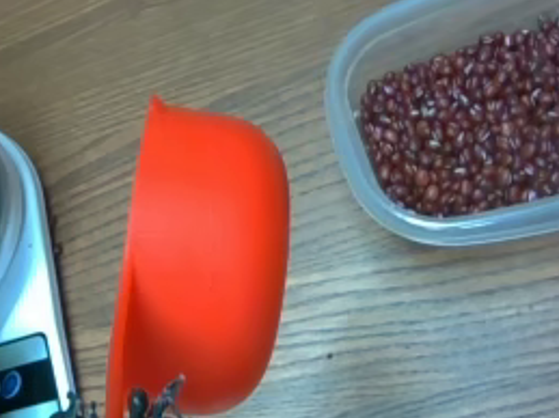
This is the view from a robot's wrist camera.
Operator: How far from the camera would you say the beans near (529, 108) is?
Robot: 13.7 inches
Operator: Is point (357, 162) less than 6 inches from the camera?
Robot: No
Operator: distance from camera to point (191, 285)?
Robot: 4.2 inches
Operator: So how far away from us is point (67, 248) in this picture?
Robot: 16.5 inches
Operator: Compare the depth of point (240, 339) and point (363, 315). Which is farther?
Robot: Point (363, 315)
